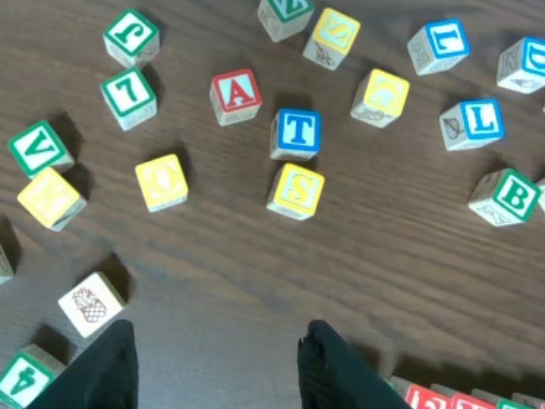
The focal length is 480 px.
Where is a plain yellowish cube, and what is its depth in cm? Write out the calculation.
Pixel: (53, 201)
Opposite edges: (32, 181), (70, 219)
Apparent span = sqrt((70 - 32)**2 + (219 - 181)**2) = 54 px
True span ~ 3.5 cm
Depth = focal length * true span / apparent span = 480 * 3.5 / 54 = 31.1 cm
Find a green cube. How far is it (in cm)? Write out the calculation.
Pixel: (37, 147)
Opposite edges: (20, 166), (60, 140)
Apparent span = sqrt((60 - 20)**2 + (166 - 140)**2) = 48 px
True span ~ 3.2 cm
Depth = focal length * true span / apparent span = 480 * 3.2 / 48 = 32.0 cm
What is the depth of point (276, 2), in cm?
35.8
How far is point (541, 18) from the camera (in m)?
0.41
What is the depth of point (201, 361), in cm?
33.0
